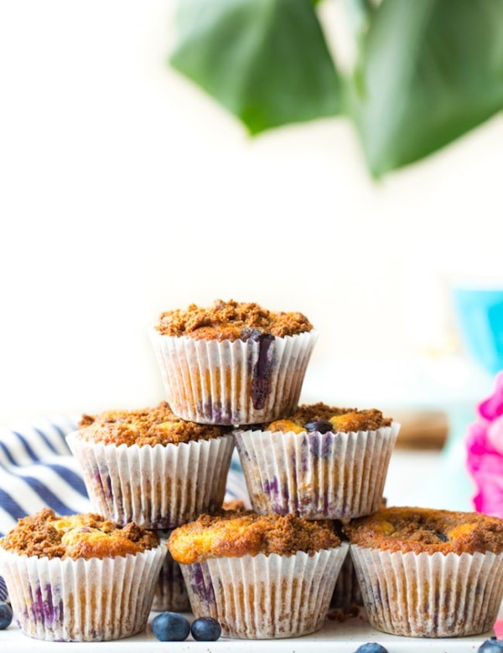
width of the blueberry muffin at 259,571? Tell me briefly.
Around 6 centimeters, I'd say.
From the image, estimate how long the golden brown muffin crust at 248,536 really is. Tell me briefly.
About 6 centimeters, I think.
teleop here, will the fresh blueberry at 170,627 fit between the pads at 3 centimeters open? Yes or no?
yes
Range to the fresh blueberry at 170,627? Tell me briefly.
The camera is 58 centimeters from the fresh blueberry at 170,627.
